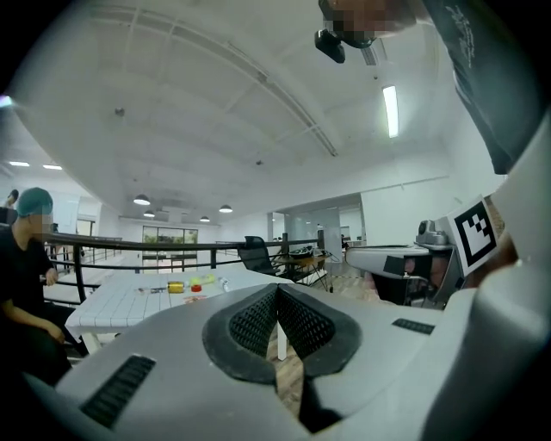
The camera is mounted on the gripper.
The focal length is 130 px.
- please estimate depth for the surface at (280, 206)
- 4.77 metres.
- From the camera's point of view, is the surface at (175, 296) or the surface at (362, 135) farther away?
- That's the surface at (362, 135).
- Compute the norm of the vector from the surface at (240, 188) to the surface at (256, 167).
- approx 1.77 metres
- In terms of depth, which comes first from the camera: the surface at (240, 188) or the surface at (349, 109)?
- The surface at (349, 109) is the nearer one.
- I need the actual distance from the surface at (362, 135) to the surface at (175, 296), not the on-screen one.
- About 4.29 metres, straight-line.
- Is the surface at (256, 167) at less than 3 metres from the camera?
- No.
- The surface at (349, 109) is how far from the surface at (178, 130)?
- Somewhere around 3.92 metres.
